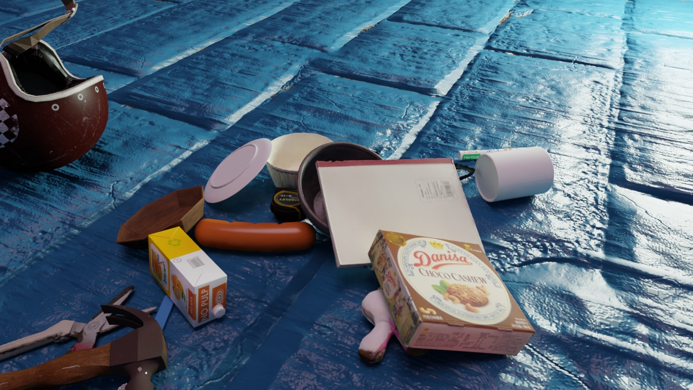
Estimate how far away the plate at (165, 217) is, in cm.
67.7
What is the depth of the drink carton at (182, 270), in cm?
58.8
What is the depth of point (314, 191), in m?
0.65
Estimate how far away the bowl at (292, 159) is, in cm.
78.3
